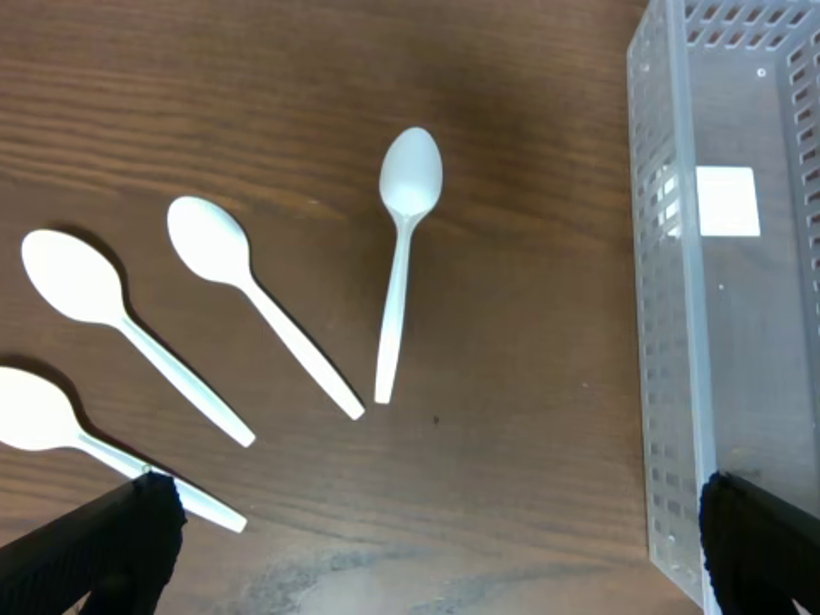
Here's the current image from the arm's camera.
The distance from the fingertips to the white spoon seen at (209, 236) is 27 centimetres.
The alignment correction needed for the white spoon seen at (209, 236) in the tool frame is 13 centimetres left and 3 centimetres down.
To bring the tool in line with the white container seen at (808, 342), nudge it right.
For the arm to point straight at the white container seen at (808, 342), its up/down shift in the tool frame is 9 centimetres down.
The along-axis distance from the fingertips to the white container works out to 22 centimetres.
